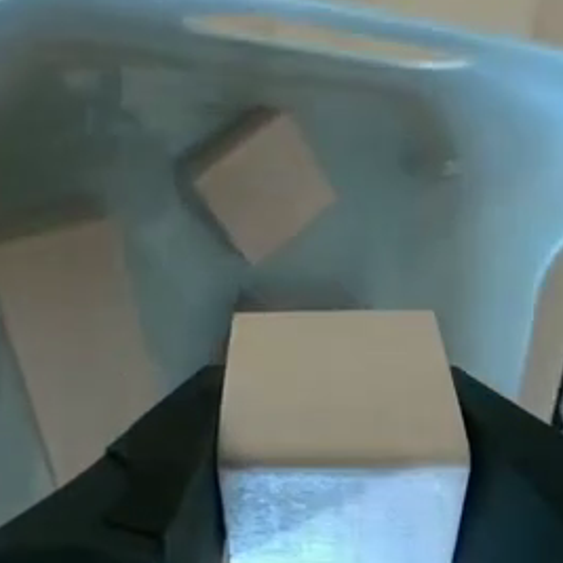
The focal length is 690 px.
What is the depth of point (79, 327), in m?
0.163
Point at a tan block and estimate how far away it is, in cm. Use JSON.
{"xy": [260, 184], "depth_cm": 18.4}
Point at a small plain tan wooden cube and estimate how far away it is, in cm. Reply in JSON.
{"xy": [340, 443], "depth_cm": 8.4}
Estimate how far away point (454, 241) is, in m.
0.199
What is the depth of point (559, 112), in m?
0.147
